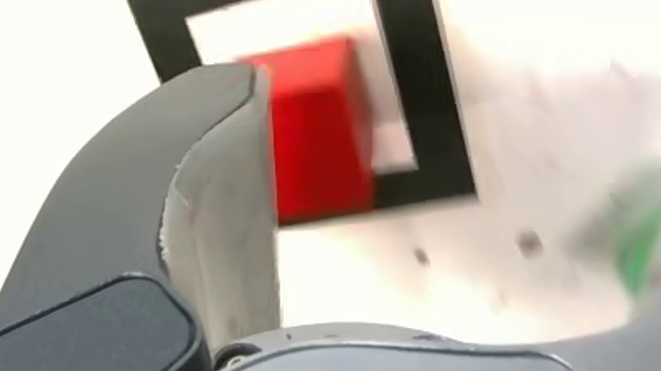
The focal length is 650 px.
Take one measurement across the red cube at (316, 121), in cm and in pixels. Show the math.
Real size ≈ 5.5 cm
Opposite edges: (302, 45), (335, 215)
Size in pixels = √((335 − 302)² + (215 − 45)²) = 173 px
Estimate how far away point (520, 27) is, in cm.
19.7
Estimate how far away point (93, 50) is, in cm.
22.9
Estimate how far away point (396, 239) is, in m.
0.24
